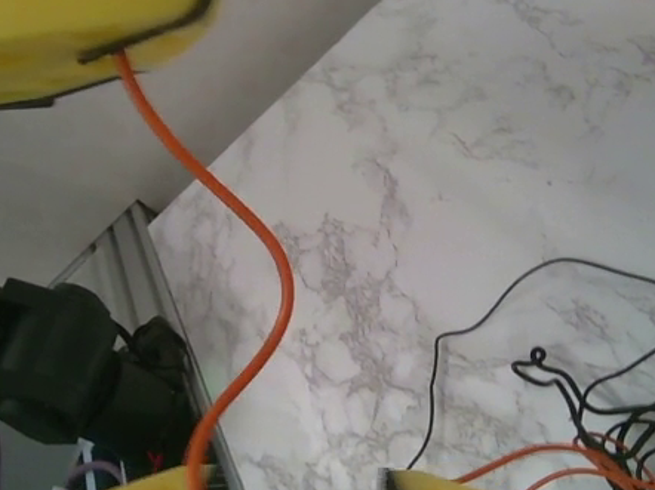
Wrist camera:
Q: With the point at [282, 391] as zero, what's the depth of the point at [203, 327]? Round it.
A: about 8 centimeters
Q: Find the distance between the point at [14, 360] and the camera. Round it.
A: about 32 centimeters
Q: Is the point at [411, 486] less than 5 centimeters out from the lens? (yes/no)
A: no
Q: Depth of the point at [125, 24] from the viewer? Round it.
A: about 6 centimeters
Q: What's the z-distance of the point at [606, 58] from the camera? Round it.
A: about 39 centimeters
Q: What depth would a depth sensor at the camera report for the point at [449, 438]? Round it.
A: about 30 centimeters
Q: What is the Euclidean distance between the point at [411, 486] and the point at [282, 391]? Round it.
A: about 31 centimeters
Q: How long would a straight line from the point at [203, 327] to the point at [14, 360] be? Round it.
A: about 16 centimeters
